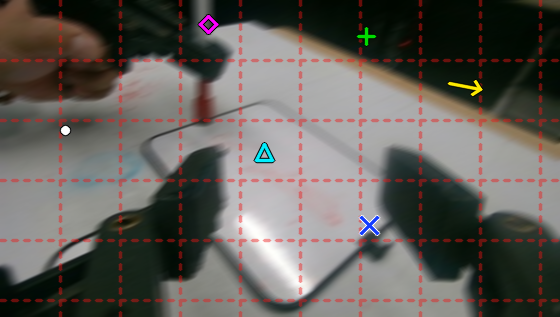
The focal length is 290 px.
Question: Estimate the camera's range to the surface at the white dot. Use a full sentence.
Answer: The distance between the camera and the surface at the white dot comes out to 0.278 metres.

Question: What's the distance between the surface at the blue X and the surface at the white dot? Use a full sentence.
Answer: Taking depth into account, the surface at the blue X and the surface at the white dot are 0.294 metres apart.

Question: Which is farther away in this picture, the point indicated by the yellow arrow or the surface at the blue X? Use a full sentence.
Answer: Between the point indicated by the yellow arrow and the surface at the blue X, the object deeper in the scene is the point indicated by the yellow arrow.

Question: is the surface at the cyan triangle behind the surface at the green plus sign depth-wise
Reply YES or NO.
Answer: NO

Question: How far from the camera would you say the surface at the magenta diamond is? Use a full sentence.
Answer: The range from the camera to the surface at the magenta diamond is 0.210 metres.

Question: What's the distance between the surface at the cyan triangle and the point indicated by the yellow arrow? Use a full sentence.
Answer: The straight-line distance between the surface at the cyan triangle and the point indicated by the yellow arrow is 1.625 metres.

